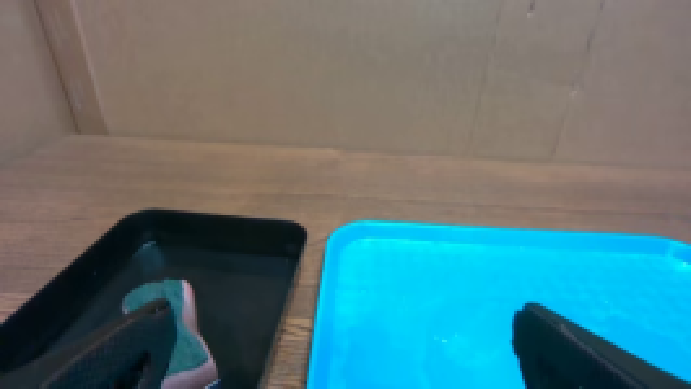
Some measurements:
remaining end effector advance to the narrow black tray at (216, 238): 9 inches
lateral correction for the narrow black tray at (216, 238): 5 inches left
